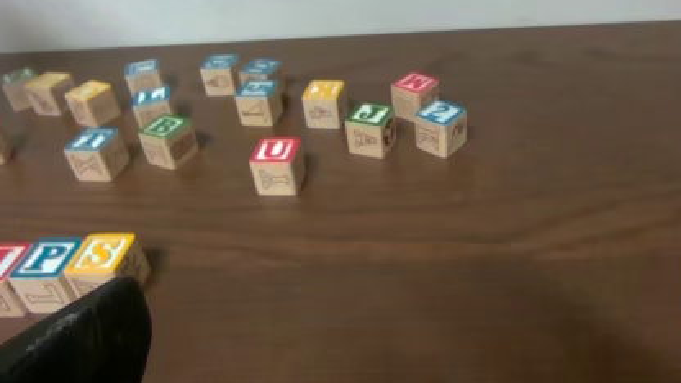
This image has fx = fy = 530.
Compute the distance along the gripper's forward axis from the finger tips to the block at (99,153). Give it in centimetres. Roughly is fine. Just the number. 28
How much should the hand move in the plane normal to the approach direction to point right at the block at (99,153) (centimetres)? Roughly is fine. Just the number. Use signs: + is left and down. [+23, +12]
